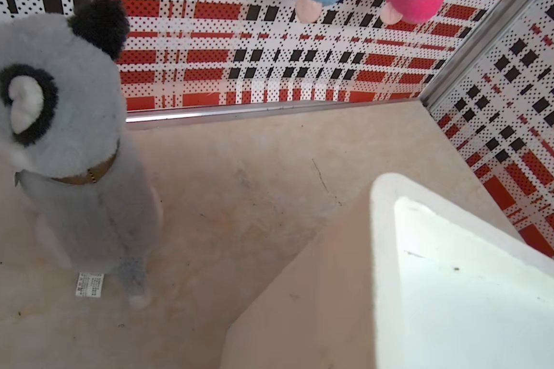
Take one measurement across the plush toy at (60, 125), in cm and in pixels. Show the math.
Physical size ≈ 21.9 cm
Endpoints: (41, 14), (87, 272)
Size in pixels = √((87 − 41)² + (272 − 14)²) = 262 px
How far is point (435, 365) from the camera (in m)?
0.15
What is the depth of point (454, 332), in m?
0.17
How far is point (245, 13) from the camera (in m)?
0.47
